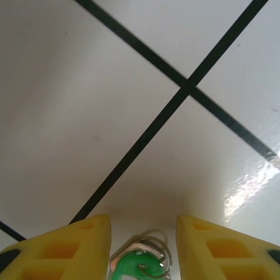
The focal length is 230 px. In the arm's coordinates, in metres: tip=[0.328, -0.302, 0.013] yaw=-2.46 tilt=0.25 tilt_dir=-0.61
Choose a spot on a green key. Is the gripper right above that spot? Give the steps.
Green key: pixel (140, 265)
Spot straight below the gripper: (144, 218)
Gap right in the image ≈ -0.001 m
Gap up in the image ≈ -0.022 m
Image right, in the arm's axes = (cos(yaw), sin(yaw)) = (cos(-2.46), sin(-2.46)) = (-0.777, -0.630)
Image up, in the arm's axes = (-sin(yaw), cos(yaw)) = (0.630, -0.777)
Move = gap right × image right + gap up × image up = -0.001 × (-0.777, -0.630) + (-0.022) × (0.630, -0.777) = (-0.013, 0.018) m
Goal = tip + move = (0.328, -0.302) + (-0.013, 0.018) = (0.315, -0.284) m
Length of the move = √((-0.013)² + 0.018²) = 0.022 m
Lined up (within 0.02 m)? 0.022 ≥ 0.02, so no
